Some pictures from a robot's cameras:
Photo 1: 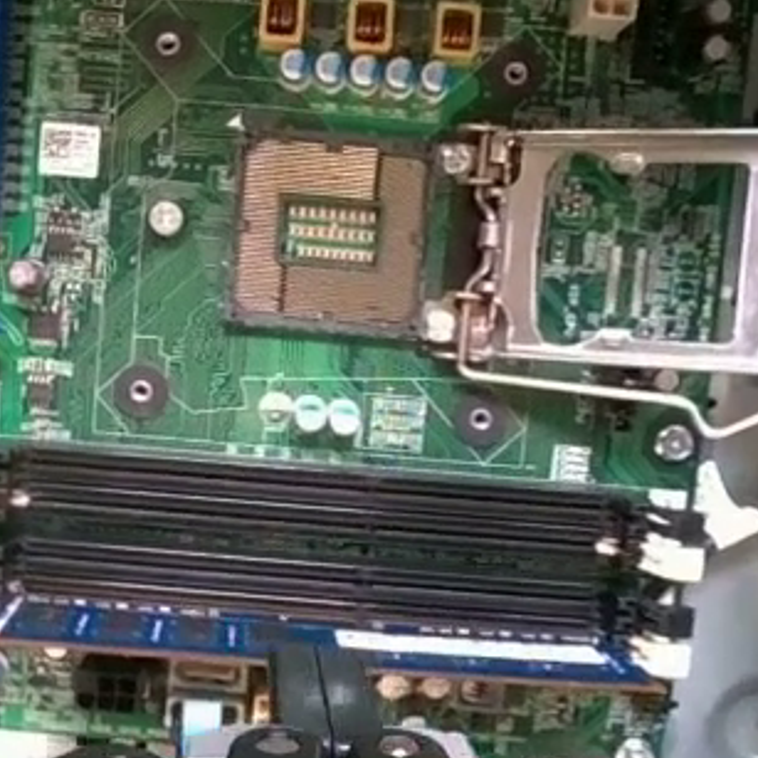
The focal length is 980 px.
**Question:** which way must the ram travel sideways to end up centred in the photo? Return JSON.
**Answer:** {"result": "right"}

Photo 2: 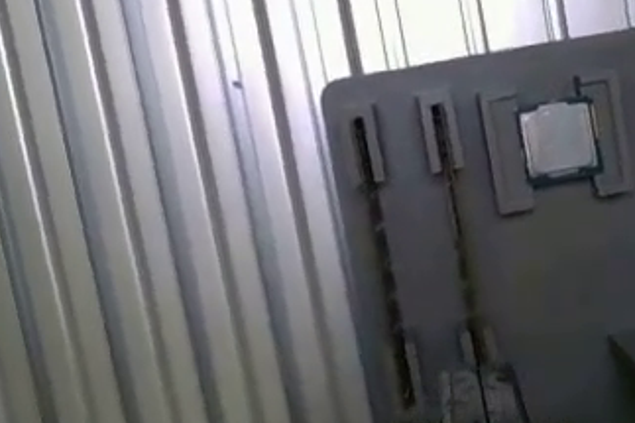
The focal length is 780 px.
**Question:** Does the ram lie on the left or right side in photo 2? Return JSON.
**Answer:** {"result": "right"}

